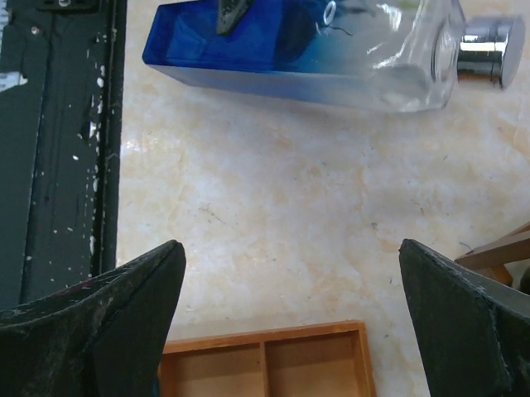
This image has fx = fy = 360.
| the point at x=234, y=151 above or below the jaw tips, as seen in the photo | above |
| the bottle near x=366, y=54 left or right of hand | right |
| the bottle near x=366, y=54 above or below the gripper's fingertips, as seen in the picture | above |
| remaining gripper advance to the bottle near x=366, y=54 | 11 cm |
